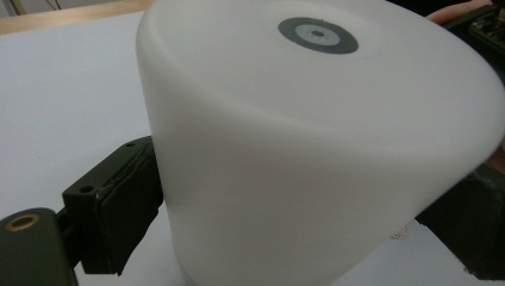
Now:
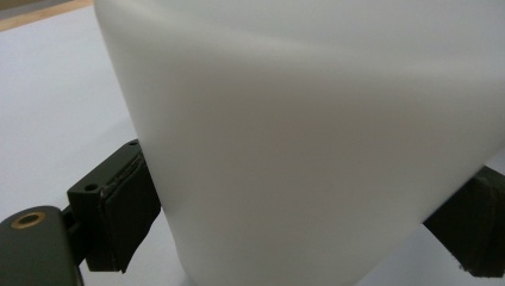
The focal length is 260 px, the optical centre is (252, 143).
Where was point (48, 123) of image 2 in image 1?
[123, 125]
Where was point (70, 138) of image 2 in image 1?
hidden
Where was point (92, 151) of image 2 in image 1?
hidden
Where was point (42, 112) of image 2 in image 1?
[120, 112]
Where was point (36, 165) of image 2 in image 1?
hidden
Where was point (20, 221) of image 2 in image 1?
on the gripper
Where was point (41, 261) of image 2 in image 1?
on the gripper
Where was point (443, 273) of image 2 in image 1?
out of view
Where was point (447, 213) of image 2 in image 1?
on the gripper
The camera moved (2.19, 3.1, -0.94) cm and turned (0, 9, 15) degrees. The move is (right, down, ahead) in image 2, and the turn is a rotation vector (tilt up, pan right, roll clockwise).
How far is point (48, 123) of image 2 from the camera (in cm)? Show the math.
Same point in image 1: (123, 125)
Lens distortion: small
Corrected for the turn = (123, 125) rotated by (0, -9, -15) degrees = (67, 166)
Parallax in y = 166 − 123 = 43 px
Pixels from centre = 166 − 143 = 23 px
Depth = (focal length × move down − pixels from centre × move ahead) ÷ parallax = (260 × 3.1 − 23 × (-0.94)) ÷ 43 = (806 − (-21.62)) ÷ 43 = 827.62 ÷ 43 = 19.2 cm
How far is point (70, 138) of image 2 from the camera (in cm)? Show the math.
Same point in image 1: hidden, so can't triangulate
Estimated depth ≈ 18.0 cm
